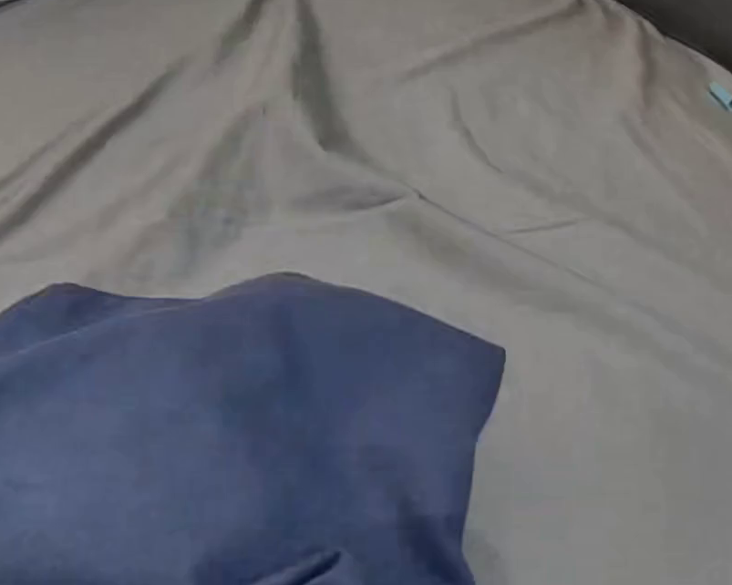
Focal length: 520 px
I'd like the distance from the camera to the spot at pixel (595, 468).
6.6 inches.
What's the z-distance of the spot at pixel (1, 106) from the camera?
16.7 inches.
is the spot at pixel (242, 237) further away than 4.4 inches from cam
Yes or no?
Yes.
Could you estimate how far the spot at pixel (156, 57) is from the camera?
17.9 inches.
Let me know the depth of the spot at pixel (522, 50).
18.0 inches.
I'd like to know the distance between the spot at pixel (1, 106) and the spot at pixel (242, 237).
15.3 inches.
